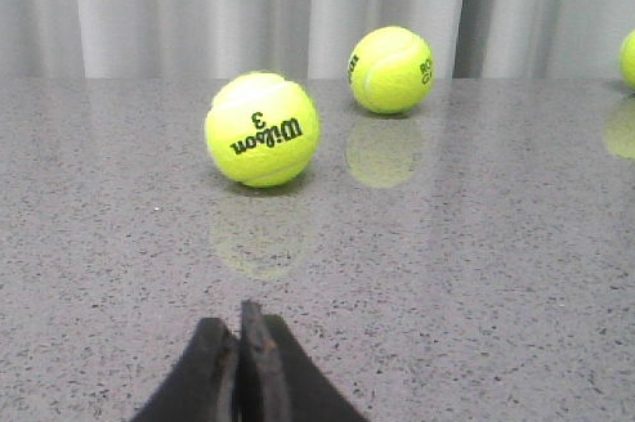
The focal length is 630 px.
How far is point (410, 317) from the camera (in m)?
0.259
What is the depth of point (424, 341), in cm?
24.5
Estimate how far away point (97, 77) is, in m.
0.637
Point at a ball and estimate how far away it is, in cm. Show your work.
Pixel: (263, 117)
Edge pixels: (262, 72), (262, 187)
Size in pixels = 187 - 72 = 115 px
Actual size ≈ 6.6 cm
Distance from the camera = focal length * actual size / size in pixels = 630 * 6.6 / 115 = 36.2 cm
